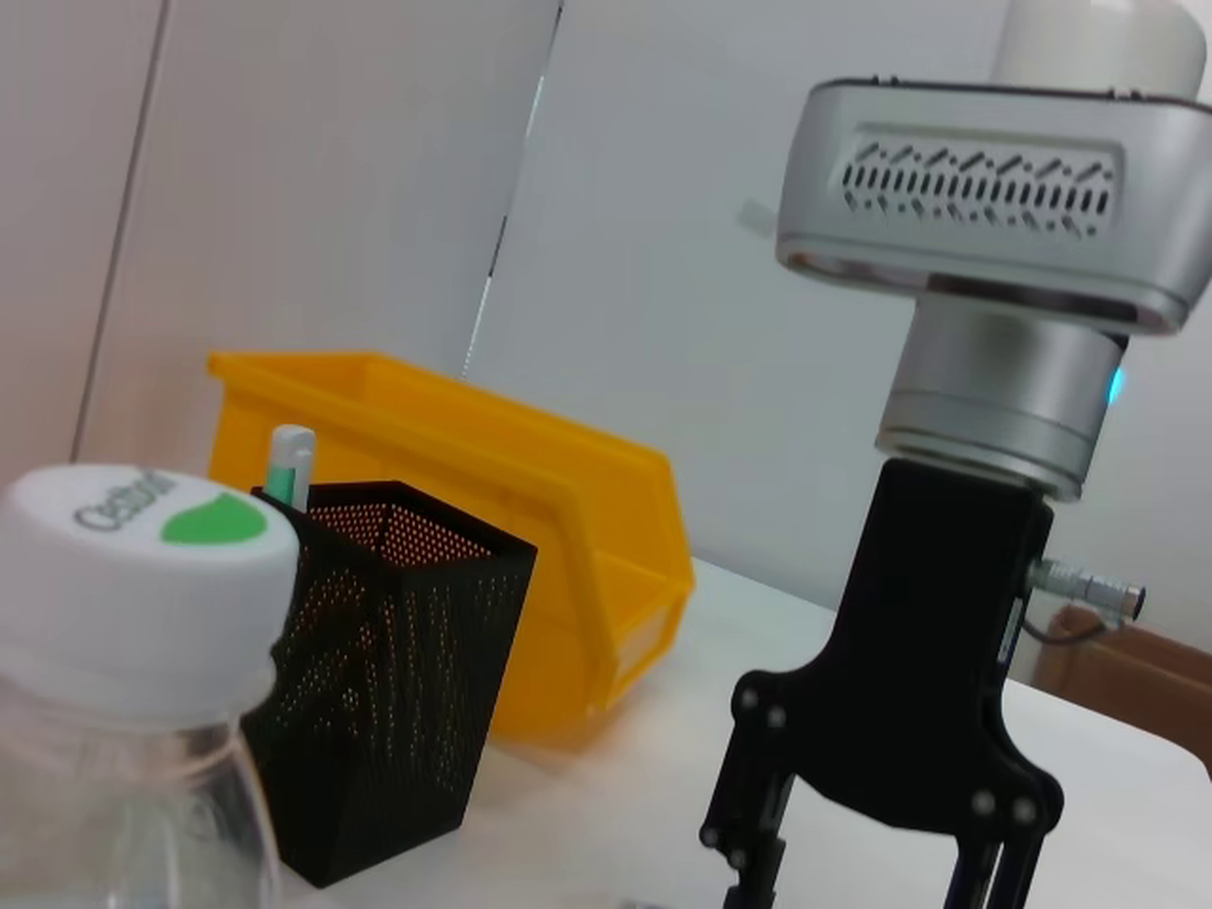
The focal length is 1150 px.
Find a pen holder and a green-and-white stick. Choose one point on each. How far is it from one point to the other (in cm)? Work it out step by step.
Pen holder: pixel (389, 663), depth ~ 35.6 cm
Green-and-white stick: pixel (290, 464), depth ~ 38.6 cm
Difference across the image ~ 7.2 cm
Depth difference = 38.6 - 35.6 = 3.0 cm
Total distance = sqrt(difference across the image**2 + depth difference**2) = sqrt(7.2**2 + 3.0**2) = 7.8 cm
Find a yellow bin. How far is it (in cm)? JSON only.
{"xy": [533, 493], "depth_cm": 47.1}
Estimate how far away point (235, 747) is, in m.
0.136
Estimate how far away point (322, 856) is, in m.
0.365
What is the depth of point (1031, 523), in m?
0.279
